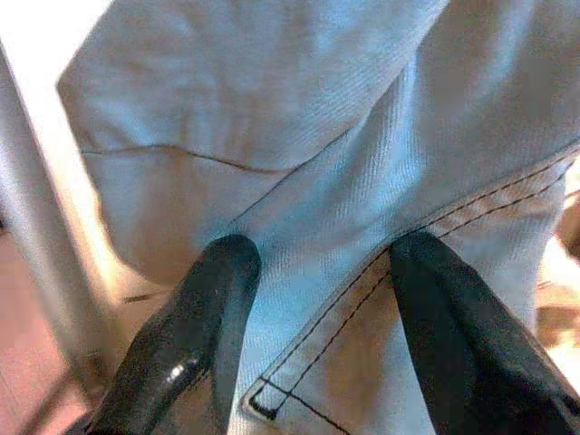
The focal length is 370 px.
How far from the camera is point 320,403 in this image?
0.103 meters

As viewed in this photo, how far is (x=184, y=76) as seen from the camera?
0.082 m

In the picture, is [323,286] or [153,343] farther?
[323,286]

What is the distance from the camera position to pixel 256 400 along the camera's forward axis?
0.102m

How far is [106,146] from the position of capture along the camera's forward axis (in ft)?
0.312

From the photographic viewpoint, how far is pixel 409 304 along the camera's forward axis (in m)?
0.084

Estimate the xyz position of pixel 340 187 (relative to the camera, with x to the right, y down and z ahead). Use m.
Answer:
(0.012, -0.007, 0.091)

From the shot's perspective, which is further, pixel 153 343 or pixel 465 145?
pixel 465 145

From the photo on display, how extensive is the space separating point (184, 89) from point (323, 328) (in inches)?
2.77

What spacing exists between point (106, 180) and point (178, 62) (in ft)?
0.138

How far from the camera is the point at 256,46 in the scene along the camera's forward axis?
2.96 inches

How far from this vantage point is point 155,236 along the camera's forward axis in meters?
0.110

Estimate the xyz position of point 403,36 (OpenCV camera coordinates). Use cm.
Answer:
(2.1, -3.5, 7.1)

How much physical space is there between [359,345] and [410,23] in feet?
0.255

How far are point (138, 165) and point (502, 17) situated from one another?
9.0 cm

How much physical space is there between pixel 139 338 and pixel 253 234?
0.040 meters

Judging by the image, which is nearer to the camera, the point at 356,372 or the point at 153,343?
the point at 153,343

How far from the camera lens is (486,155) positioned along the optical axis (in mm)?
86

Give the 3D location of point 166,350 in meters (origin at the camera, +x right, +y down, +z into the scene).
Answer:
(-0.020, 0.021, 0.058)

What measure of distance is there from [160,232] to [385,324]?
2.70 inches

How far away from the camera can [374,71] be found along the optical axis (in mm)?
75
